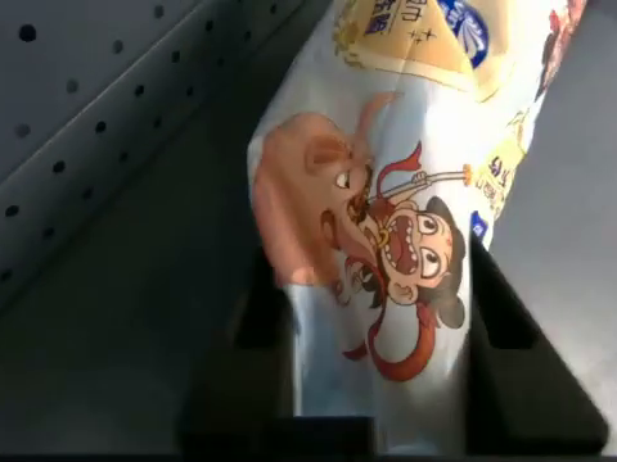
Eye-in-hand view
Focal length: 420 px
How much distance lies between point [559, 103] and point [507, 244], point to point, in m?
0.096 m

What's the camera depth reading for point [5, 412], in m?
0.188 m

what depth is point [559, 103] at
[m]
0.232 m

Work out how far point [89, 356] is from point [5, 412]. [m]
0.039 m

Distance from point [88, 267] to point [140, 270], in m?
0.024 m

